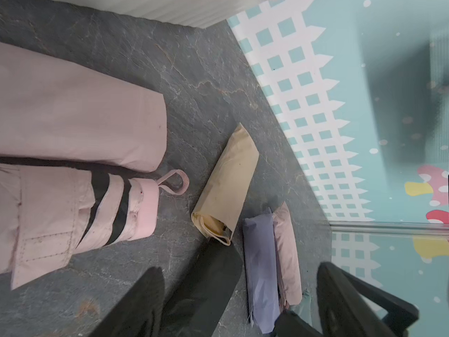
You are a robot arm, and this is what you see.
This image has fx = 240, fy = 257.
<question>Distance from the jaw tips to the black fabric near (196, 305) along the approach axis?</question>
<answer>about 9.5 cm</answer>
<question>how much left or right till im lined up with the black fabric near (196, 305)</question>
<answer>4.5 cm to the left</answer>
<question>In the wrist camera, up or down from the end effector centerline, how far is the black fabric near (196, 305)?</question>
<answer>17.2 cm down</answer>
